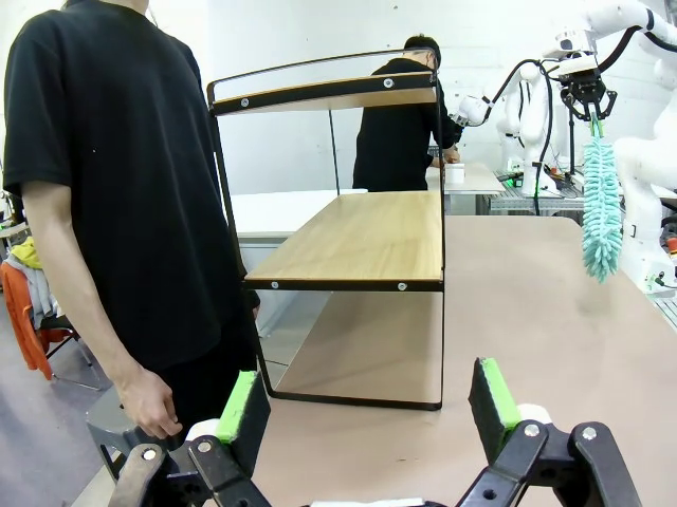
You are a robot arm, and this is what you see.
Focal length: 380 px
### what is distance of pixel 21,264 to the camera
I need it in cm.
About 157.5 cm.

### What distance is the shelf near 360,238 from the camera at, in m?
About 0.470 m.

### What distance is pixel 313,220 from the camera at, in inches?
About 22.3 in.

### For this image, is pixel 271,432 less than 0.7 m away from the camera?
Yes.

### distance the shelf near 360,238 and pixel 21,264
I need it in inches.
About 84.2 in.

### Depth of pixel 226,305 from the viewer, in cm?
About 65.5 cm.

